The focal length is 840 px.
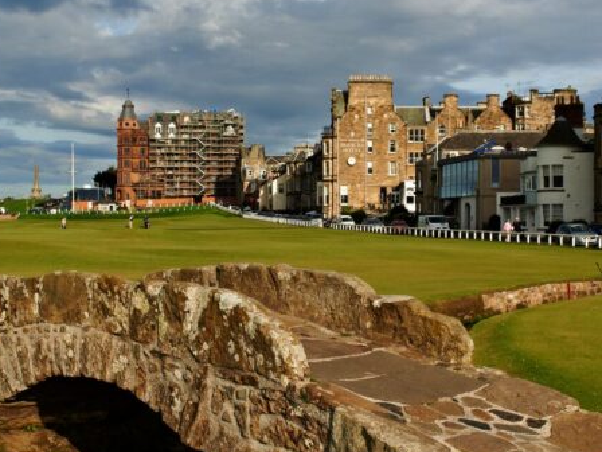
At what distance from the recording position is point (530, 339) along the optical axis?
15795mm

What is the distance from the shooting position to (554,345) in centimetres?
1523

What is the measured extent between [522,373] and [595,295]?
10990 mm

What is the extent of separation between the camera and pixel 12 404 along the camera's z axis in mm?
16542

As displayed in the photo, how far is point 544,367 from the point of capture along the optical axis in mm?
13412

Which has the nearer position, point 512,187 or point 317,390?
point 317,390

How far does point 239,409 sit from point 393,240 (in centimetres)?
4794

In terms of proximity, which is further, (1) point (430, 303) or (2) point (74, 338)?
(1) point (430, 303)

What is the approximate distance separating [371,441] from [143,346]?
4.91m

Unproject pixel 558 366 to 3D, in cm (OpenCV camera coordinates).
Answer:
(408, 222, 1348)

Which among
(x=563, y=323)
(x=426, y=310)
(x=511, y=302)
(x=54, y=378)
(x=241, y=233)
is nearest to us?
(x=426, y=310)

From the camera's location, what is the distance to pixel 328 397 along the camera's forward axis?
8.75 meters

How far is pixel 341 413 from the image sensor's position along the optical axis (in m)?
8.35

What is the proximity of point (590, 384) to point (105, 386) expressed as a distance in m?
9.93

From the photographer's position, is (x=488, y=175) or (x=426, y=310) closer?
(x=426, y=310)

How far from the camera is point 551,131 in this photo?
68213 mm

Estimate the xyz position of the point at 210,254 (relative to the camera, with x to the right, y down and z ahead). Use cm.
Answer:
(-471, 148, 4324)

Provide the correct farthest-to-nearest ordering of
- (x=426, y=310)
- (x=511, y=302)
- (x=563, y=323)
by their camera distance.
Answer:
1. (x=511, y=302)
2. (x=563, y=323)
3. (x=426, y=310)

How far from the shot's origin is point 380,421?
8138 millimetres

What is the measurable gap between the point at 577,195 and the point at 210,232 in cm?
3049

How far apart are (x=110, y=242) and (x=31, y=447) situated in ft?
124

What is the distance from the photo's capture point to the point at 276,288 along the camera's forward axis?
46.5 ft

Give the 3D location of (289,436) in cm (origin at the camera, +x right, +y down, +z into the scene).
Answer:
(-13, 228, 917)
